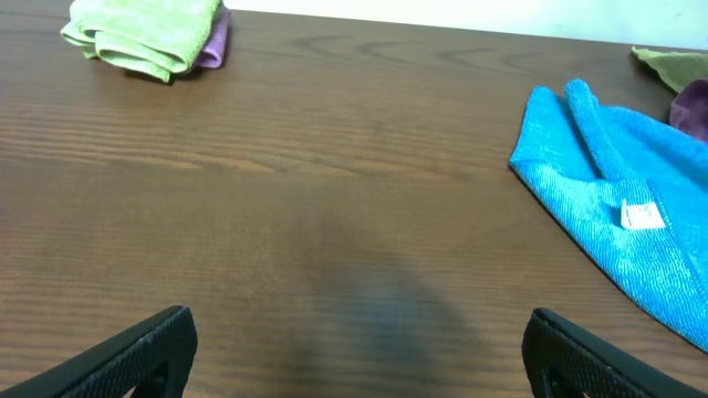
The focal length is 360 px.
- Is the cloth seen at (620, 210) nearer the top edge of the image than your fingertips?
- yes
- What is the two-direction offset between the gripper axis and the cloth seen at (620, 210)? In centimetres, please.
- right by 22.0 cm; down by 6.7 cm
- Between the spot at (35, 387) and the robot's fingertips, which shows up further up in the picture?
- the robot's fingertips
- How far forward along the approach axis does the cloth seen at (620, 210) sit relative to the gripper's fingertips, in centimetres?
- 19.3 cm
